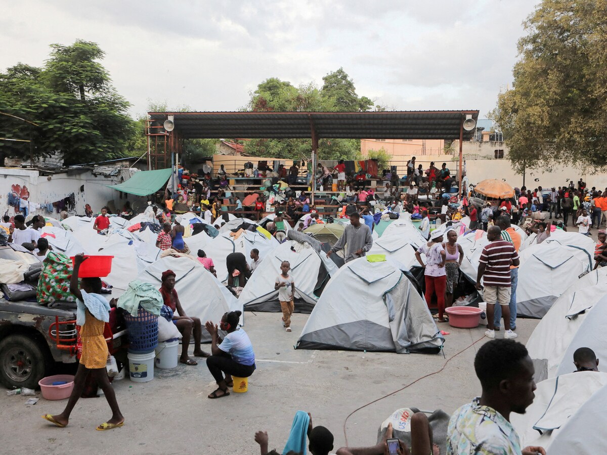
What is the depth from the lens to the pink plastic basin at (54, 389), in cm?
587.5
